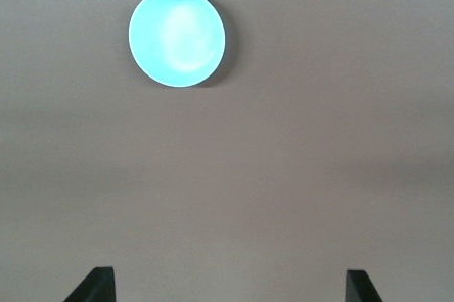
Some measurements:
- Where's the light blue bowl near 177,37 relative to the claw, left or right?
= left
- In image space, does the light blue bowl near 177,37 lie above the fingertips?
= yes
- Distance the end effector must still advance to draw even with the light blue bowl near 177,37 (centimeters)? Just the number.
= 38.3
